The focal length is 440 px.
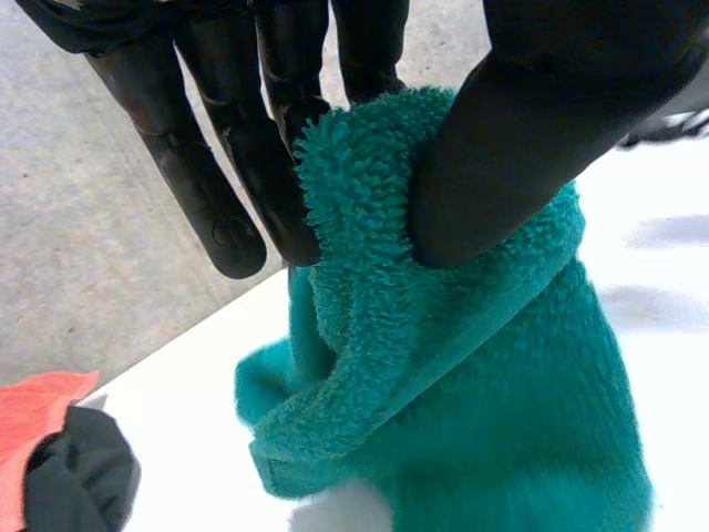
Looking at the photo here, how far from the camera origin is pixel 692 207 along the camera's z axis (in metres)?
0.42

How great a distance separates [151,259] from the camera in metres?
0.70

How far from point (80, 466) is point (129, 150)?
475 mm

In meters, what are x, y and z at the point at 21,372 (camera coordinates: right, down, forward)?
(-0.480, 0.148, 0.619)

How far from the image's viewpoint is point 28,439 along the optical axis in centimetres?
38.8

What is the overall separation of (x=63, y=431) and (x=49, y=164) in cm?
39.5

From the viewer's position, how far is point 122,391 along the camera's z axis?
61.9cm

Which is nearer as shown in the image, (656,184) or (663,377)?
(663,377)

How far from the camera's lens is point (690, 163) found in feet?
1.65

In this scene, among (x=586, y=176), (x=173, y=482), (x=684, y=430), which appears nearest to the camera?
(x=684, y=430)

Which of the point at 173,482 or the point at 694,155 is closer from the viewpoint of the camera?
the point at 173,482

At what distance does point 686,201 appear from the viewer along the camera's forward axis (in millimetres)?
438

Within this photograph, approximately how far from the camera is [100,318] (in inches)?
26.20

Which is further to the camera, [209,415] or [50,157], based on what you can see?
[50,157]

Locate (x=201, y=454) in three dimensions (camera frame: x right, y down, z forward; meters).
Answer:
(-0.143, 0.172, 0.401)

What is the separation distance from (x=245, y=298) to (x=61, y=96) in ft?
1.31

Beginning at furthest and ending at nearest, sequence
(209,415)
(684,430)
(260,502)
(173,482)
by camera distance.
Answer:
(209,415) > (173,482) > (260,502) > (684,430)

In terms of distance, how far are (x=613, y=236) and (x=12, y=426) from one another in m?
0.61

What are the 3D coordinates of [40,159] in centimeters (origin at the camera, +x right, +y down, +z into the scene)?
(-44.3, -15.6, 60.6)

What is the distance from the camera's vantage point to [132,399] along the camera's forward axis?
0.58 m

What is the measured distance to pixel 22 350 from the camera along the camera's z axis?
0.62 meters

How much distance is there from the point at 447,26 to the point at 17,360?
1.04 metres

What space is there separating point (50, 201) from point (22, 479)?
447 millimetres
